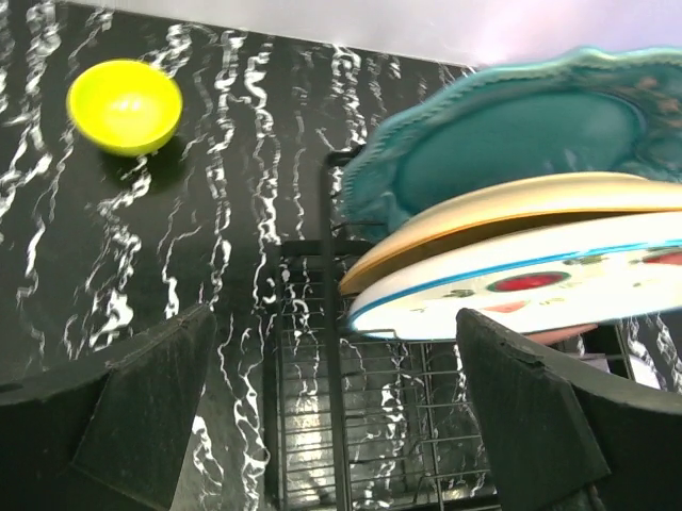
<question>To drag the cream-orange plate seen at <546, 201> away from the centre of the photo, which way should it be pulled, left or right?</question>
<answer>Right.</answer>
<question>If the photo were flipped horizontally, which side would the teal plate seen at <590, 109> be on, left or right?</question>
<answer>Left.</answer>
